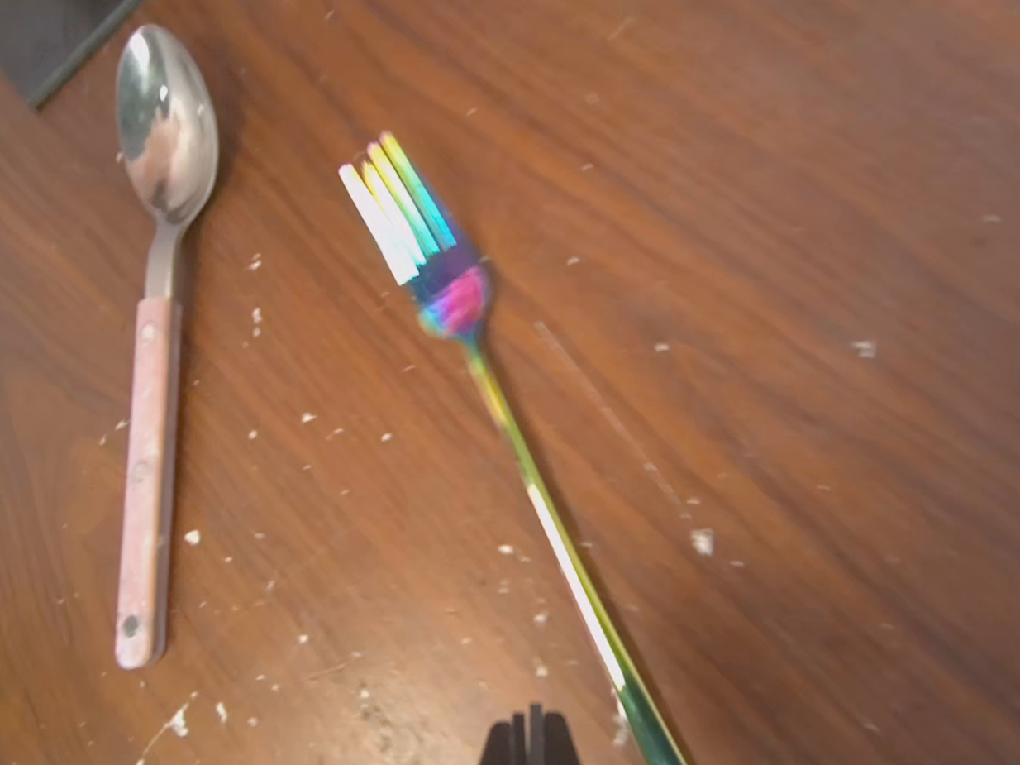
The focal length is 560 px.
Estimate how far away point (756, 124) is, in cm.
17.2
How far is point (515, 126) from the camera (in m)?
0.191
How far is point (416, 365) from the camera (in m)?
0.183
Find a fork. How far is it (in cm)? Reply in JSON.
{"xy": [432, 260], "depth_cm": 18.2}
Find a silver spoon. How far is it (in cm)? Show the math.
Location: (168, 132)
Opposite edges: (167, 581), (168, 31)
Apparent size = sqrt((168 - 167)^2 + (581 - 31)^2) = 550 px
Physical size: about 18.2 cm
Distance from the camera = focal length * physical size / apparent size = 560 * 18.2 / 550 = 18.5 cm
